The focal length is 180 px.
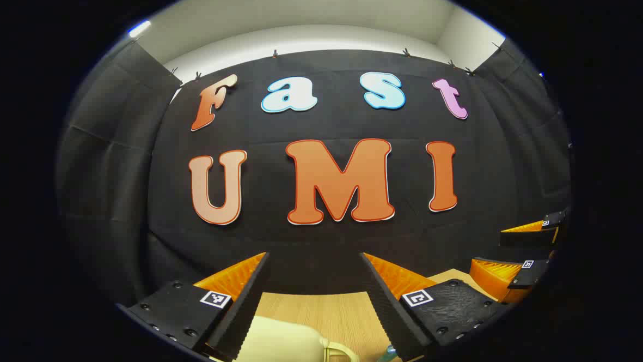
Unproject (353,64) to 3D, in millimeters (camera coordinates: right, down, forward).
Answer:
(164, -651, 668)

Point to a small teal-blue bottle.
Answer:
(388, 355)

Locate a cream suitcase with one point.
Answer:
[283,343]

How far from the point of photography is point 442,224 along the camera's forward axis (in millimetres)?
581

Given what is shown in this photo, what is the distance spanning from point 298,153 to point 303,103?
250mm

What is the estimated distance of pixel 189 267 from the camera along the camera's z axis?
1.947 ft

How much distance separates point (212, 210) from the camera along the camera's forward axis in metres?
0.612

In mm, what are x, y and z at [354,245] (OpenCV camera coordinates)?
(128, 279, 616)

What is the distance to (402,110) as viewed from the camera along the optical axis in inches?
25.62

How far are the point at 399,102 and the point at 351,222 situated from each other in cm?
62.8

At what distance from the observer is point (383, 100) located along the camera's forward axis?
2.160 feet

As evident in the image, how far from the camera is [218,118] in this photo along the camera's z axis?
0.630 meters

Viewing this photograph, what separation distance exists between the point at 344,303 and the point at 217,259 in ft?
1.936

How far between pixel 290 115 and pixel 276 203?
39.2cm

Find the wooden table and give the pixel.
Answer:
(341, 312)

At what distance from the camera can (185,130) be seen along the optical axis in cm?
62.7

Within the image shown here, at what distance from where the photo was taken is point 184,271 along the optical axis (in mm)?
585
